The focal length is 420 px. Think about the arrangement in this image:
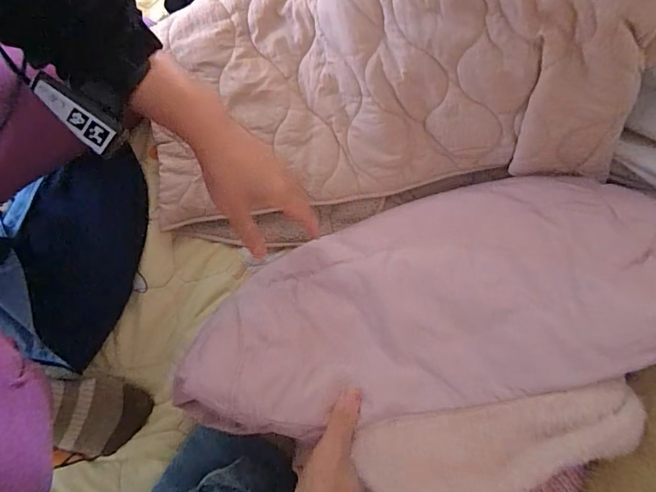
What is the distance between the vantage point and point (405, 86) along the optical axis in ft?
1.429

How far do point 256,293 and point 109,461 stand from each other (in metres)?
0.296

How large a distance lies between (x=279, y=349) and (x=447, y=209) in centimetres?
23.4

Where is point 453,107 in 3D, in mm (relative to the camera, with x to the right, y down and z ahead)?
(133, -148, 449)

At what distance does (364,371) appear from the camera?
0.391m

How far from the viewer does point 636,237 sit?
1.266 ft

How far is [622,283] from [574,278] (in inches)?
1.35

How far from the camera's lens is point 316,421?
361mm

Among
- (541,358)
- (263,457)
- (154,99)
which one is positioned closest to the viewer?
(154,99)

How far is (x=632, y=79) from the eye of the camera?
34.4 centimetres

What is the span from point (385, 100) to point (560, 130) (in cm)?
17.8

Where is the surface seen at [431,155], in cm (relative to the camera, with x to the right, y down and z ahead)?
(12.3, -10.8, 50.6)

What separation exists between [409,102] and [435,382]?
0.928ft

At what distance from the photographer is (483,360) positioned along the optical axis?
375mm

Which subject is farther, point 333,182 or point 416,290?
point 333,182

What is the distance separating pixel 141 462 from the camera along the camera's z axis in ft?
1.720

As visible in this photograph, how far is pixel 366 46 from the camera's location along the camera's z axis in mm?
411

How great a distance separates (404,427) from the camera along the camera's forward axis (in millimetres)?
358

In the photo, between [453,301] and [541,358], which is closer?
[541,358]

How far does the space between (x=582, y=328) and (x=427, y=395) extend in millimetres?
138

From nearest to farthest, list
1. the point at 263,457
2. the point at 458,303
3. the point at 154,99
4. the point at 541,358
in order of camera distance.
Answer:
1. the point at 154,99
2. the point at 541,358
3. the point at 458,303
4. the point at 263,457

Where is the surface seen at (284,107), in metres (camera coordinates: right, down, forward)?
(-0.051, -0.163, 0.489)
